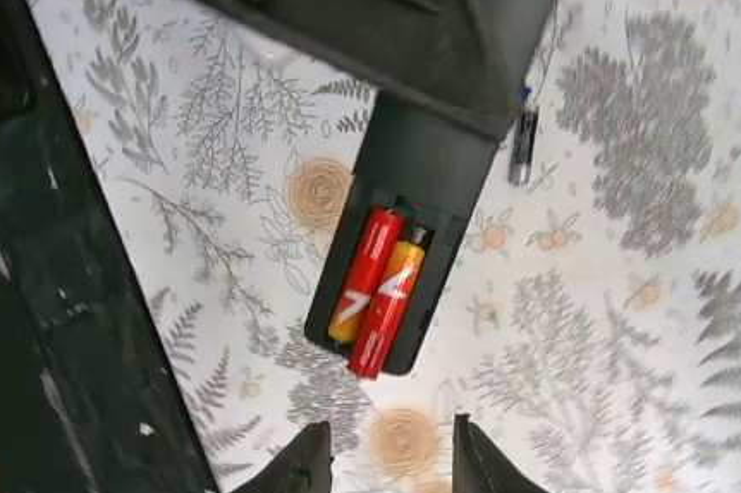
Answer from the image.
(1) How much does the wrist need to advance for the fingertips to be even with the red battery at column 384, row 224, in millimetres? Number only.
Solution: 75
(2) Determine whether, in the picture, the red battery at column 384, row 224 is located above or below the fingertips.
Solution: above
